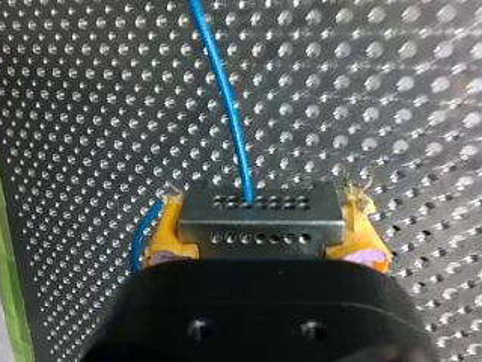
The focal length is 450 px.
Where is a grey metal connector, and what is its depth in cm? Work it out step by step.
Position in the image: (258, 227)
Edge pixels: (179, 219), (342, 219)
Span in pixels = 342 - 179 = 163 px
Actual span: about 4.3 cm
Depth = focal length * actual span / span in pixels = 450 * 4.3 / 163 = 11.9 cm
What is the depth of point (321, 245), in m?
0.122
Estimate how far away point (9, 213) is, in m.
0.522
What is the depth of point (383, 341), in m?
0.074
